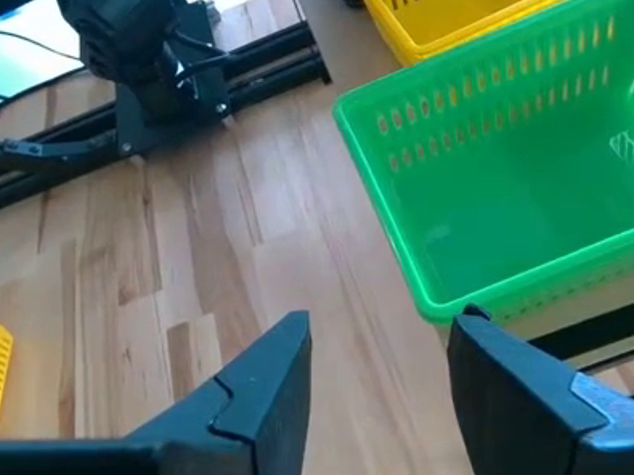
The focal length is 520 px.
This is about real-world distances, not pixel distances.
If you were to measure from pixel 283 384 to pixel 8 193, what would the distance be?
615 mm

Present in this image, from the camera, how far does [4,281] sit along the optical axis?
53.1cm

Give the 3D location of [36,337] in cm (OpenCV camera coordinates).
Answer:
(-25.7, 9.2, 48.2)

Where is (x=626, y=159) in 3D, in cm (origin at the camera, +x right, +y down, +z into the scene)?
(14.3, -3.6, 23.4)

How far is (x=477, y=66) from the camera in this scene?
0.223 meters

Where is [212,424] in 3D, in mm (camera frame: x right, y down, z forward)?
(-12, 22, 61)

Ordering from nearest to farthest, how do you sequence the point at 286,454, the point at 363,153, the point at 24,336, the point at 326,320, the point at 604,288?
the point at 286,454, the point at 604,288, the point at 363,153, the point at 326,320, the point at 24,336

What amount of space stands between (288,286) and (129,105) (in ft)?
0.961

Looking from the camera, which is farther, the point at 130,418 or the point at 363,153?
the point at 130,418

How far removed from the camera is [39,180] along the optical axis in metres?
0.579

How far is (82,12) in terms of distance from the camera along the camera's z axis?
430 mm

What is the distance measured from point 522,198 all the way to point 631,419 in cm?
19.0

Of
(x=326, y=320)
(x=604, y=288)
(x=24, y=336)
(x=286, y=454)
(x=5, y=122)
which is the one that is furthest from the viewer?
(x=5, y=122)

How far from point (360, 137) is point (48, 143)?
1.651 feet

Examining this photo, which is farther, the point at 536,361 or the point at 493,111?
the point at 493,111

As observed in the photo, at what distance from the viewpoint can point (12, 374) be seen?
0.469 m

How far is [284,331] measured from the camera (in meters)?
0.093

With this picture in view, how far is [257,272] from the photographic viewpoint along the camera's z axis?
0.454 metres

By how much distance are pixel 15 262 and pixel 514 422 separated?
1.886 feet

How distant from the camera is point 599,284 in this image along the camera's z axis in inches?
7.46

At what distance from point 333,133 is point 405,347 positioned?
0.747ft

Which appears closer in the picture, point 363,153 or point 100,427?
point 363,153

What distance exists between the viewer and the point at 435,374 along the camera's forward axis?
369 millimetres
